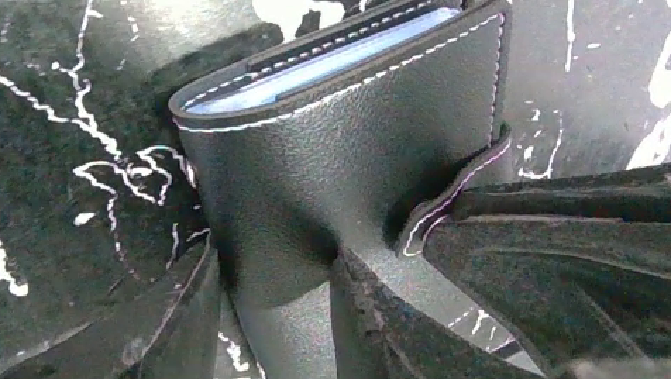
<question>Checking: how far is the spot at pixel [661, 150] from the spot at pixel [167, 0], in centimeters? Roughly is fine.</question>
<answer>Roughly 21 cm in a straight line.</answer>
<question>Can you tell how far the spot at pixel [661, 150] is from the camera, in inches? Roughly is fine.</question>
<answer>Its depth is about 10 in.</answer>
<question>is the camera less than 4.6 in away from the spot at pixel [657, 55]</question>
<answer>no</answer>
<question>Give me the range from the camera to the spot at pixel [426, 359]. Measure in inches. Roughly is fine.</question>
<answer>It's roughly 3 in from the lens.</answer>
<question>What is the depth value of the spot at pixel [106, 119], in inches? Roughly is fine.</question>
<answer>Roughly 5 in from the viewpoint.</answer>
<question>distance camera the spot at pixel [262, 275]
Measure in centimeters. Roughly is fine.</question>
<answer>I'd estimate 14 cm.</answer>
